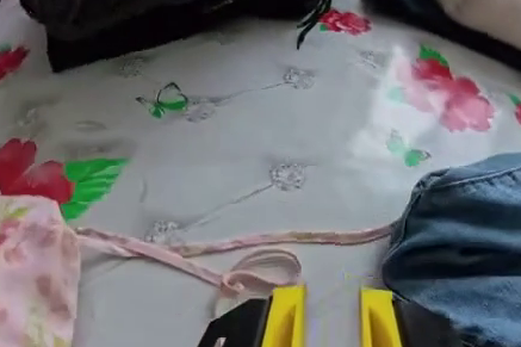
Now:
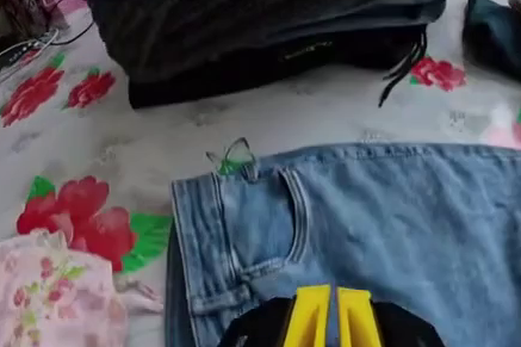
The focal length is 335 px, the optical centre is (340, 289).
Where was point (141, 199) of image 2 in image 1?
[74, 149]
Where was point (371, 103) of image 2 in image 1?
[289, 46]
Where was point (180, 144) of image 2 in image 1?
[108, 95]
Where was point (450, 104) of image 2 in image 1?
[359, 45]
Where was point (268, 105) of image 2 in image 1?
[192, 54]
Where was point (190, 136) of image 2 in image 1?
[117, 87]
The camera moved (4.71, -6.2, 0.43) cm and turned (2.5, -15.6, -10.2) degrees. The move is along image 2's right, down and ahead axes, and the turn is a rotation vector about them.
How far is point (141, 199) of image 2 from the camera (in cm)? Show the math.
Match in image 1: (74, 149)
Lens distortion: too large to triangulate
Depth by eye ~ 28.3 cm
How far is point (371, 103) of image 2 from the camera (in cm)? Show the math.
Match in image 1: (289, 46)
Lens distortion: too large to triangulate
Depth by eye ~ 33.3 cm
